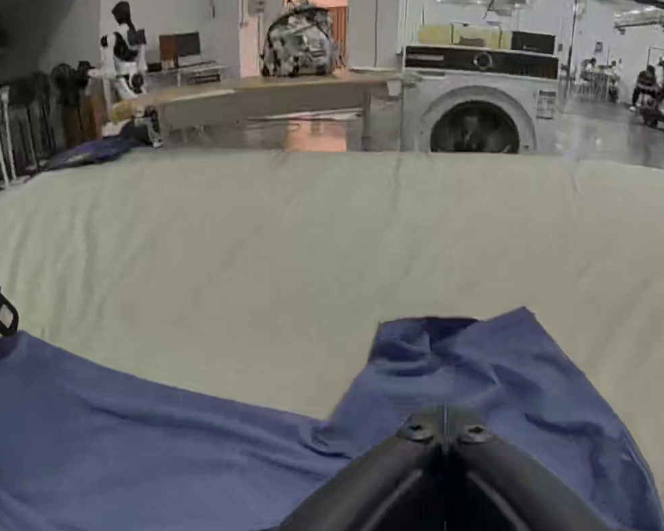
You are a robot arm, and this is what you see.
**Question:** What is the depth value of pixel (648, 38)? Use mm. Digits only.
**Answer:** 4478

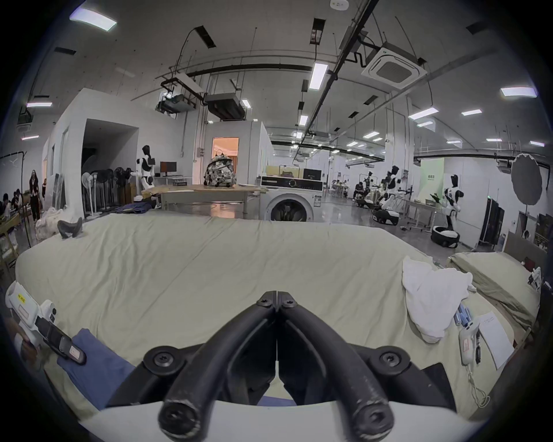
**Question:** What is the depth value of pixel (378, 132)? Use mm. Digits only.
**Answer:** 5857

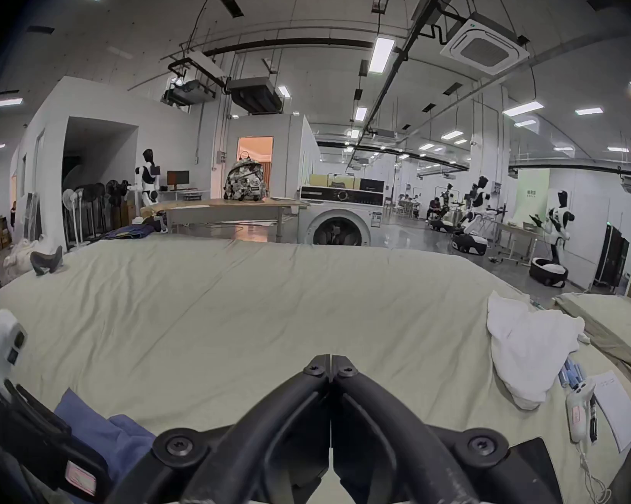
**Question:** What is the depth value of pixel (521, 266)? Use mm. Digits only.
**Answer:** 3065

